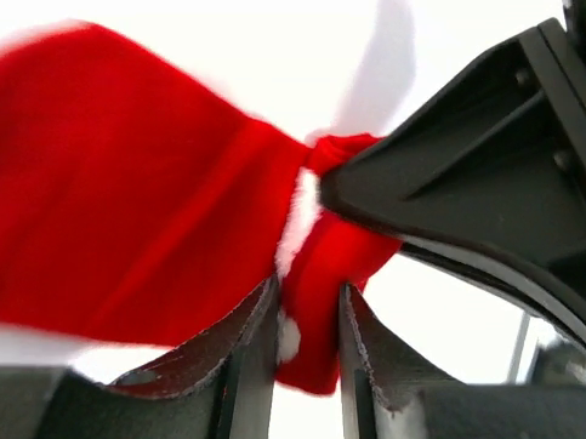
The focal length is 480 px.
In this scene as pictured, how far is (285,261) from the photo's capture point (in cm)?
16.0

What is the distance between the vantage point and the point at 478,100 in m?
0.14

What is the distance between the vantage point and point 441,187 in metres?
0.13

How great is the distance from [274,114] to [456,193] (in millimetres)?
69

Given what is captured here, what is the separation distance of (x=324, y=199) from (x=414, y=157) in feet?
0.11

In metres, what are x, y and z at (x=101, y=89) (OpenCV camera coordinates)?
(-0.051, -0.035, 0.132)

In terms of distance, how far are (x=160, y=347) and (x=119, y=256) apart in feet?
0.11

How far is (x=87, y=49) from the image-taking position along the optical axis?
0.421 ft

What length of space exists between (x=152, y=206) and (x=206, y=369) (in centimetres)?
7.5

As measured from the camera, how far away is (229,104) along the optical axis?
15.3 centimetres

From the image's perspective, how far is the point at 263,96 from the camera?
160 mm

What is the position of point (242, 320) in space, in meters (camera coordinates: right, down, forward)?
(-0.011, 0.023, 0.108)

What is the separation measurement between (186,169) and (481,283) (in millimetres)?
95

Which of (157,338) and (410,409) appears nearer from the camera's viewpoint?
(410,409)

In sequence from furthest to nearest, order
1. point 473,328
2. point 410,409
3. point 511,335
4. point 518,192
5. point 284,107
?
point 511,335, point 473,328, point 284,107, point 518,192, point 410,409

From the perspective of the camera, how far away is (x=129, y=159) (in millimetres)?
138

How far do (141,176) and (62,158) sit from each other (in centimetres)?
2.1

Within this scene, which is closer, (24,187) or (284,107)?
(24,187)

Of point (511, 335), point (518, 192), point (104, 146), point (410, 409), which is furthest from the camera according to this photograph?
point (511, 335)

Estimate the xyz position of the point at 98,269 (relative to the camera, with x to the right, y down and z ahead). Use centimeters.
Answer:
(-5.5, 1.4, 13.9)

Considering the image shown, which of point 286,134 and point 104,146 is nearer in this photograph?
point 104,146

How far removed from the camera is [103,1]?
0.13 metres

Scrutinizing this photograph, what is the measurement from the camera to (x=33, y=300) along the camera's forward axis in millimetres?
132
